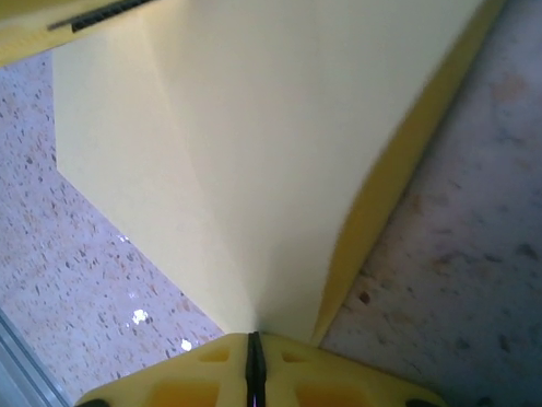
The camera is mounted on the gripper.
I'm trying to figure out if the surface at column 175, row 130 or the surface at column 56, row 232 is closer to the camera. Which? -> Pretty sure it's the surface at column 175, row 130.
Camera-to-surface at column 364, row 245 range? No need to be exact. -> Depth: 7 centimetres.
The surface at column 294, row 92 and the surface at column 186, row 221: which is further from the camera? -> The surface at column 186, row 221, I'd say.
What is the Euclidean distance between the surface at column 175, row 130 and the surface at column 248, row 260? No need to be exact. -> Roughly 3 centimetres in a straight line.
